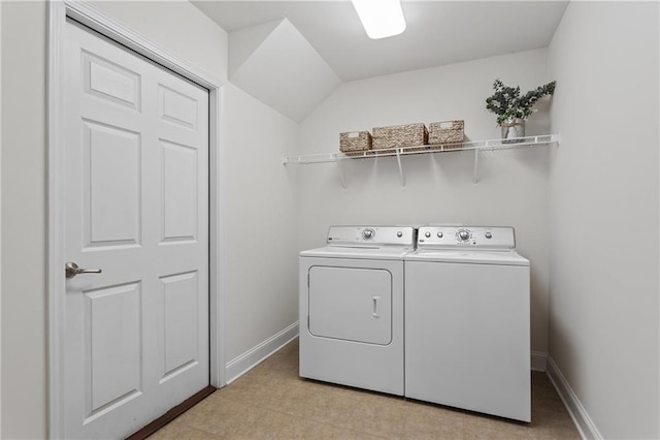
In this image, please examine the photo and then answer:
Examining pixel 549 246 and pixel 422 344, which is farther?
pixel 549 246

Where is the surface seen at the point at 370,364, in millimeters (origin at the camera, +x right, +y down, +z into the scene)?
(250, 883, 2092)

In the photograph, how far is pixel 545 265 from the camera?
7.95 feet

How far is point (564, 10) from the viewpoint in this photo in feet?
6.54

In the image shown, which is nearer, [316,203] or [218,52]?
[218,52]

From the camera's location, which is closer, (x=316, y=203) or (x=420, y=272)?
(x=420, y=272)

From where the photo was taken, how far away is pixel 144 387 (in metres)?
1.73

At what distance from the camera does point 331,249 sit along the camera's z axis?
2.46 m

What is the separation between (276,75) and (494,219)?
75.3 inches

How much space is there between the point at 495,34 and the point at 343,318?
2.11m

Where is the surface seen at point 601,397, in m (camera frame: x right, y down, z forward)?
(1.17, 0.76, 1.47)

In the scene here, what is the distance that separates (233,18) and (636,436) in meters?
2.73

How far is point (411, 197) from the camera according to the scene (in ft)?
9.07

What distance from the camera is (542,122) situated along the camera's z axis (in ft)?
7.92

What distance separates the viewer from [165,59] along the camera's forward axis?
1781 mm

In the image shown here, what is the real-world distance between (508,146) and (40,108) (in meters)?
2.57

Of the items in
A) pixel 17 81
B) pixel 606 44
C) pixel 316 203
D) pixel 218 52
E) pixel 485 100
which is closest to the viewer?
pixel 17 81

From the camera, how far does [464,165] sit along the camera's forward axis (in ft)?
8.59

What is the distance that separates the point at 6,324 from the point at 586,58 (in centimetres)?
266

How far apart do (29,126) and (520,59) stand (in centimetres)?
288

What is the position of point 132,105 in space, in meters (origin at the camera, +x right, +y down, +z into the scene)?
(-0.97, -0.56, 1.67)

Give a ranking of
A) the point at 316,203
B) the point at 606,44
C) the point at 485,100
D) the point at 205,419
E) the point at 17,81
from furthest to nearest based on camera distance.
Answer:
the point at 316,203 > the point at 485,100 > the point at 205,419 > the point at 606,44 > the point at 17,81

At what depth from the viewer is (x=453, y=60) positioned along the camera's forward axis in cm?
261
